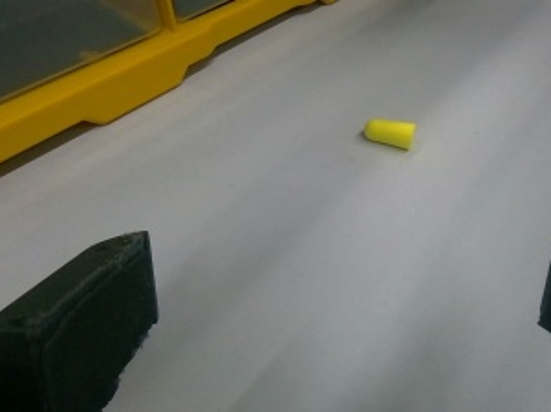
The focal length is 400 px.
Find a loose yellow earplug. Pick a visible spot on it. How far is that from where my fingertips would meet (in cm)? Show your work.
Where the fingertips would meet: at (347, 246), depth ≈ 11.4 cm
Loose yellow earplug: at (390, 134), depth ≈ 19.9 cm
Ahead = object depth - fingertip depth = 19.9 - 11.4 = 8.5 cm
Right of the fingertips ≈ 2.9 cm
Down from the fingertips ≈ -5.0 cm
Straight-line distance = √(ahead² + right² + down²) = √(8.5² + 2.9² + (-5.0)²) = 10.3 cm
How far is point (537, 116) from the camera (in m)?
0.227
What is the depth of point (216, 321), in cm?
14.4
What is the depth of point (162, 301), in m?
0.148
